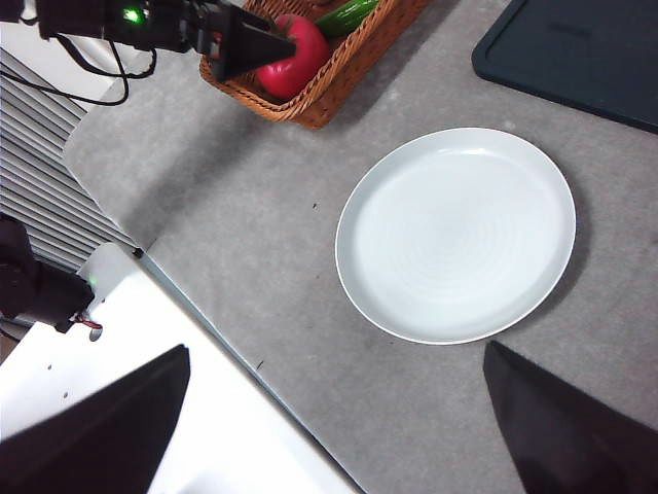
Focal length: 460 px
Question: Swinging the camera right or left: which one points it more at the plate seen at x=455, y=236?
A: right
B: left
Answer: A: right

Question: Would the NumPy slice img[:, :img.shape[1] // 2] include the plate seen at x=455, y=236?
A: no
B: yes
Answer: A: no

